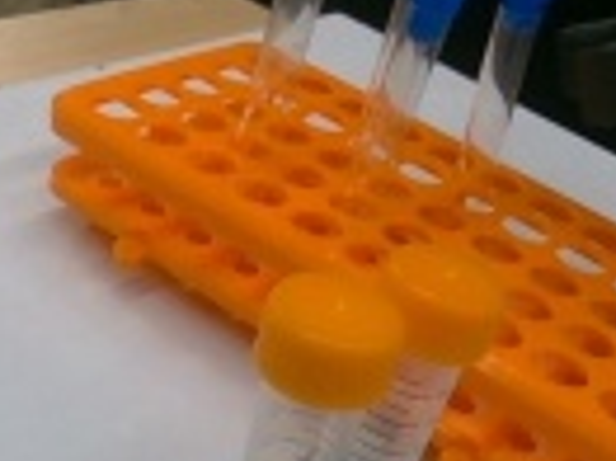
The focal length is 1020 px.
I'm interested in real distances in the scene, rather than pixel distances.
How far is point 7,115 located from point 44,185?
6.0 centimetres

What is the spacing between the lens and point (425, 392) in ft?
0.543

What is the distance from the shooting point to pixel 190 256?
34.8 cm

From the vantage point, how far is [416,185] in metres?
0.371

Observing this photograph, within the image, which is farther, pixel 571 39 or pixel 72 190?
pixel 72 190

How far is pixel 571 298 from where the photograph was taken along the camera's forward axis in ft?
1.082

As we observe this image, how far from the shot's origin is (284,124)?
39.1cm

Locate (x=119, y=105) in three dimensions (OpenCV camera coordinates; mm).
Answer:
(-68, -44, 378)

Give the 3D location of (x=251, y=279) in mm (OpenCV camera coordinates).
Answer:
(-19, 17, 344)

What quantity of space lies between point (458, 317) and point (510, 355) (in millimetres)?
140

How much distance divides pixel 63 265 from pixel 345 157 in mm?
109

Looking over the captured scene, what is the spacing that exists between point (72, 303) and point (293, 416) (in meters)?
0.213

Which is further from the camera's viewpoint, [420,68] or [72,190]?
[72,190]

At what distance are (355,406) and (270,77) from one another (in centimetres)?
22.0

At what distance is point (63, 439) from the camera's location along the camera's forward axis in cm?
29.1

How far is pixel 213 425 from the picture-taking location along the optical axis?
31.1 cm

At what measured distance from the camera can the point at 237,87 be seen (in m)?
0.411

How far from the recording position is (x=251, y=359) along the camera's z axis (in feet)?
1.125

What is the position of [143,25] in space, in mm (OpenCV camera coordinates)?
(-97, -119, 622)

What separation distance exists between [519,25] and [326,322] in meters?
0.218
